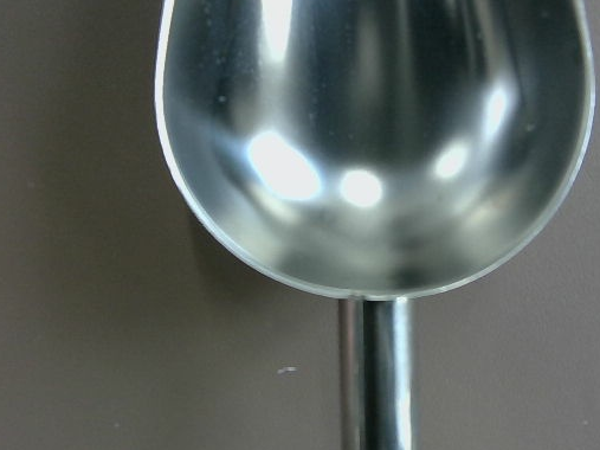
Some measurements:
Operator: Give me the depth of the point at (591, 81). Round it.
Robot: 0.13 meters
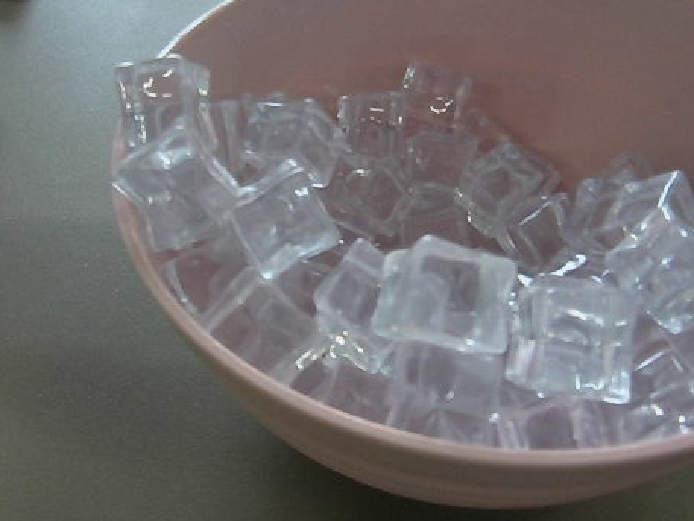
Operator: Give me the depth of the point at (140, 289). Round it.
Robot: 0.28 meters
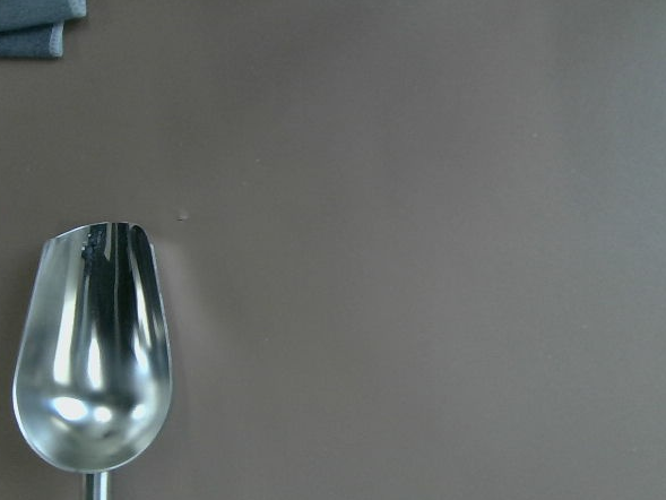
Operator: Give me the depth of the point at (434, 244). Round it.
Robot: 0.32 meters
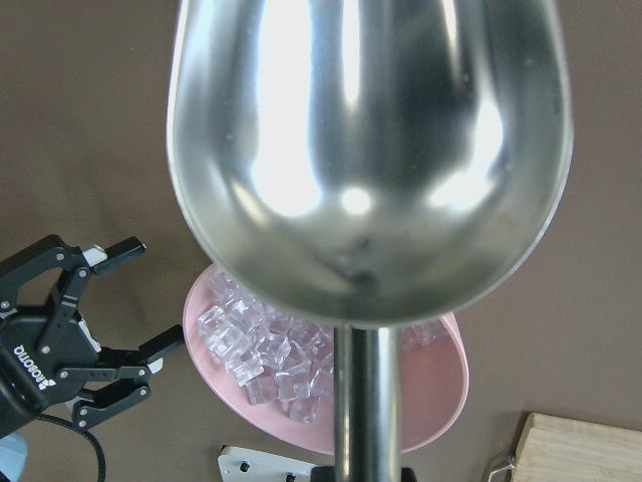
Operator: Give me the depth of the point at (276, 135). Round it.
Robot: 0.13 meters
